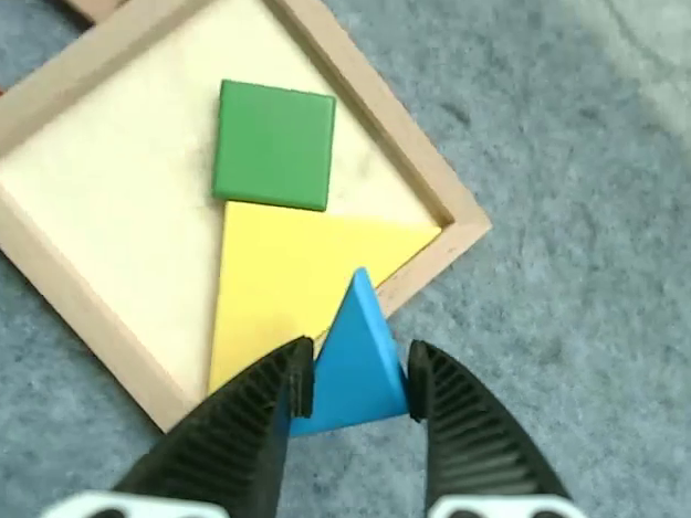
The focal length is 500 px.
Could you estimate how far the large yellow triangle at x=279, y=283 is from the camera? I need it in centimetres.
15.3 cm

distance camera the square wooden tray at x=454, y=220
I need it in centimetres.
16.2 cm

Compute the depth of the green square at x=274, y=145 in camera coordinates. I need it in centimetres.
15.2 cm

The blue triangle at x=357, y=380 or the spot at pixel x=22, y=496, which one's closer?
the blue triangle at x=357, y=380

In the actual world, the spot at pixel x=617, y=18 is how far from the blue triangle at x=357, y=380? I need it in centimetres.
16.3 cm

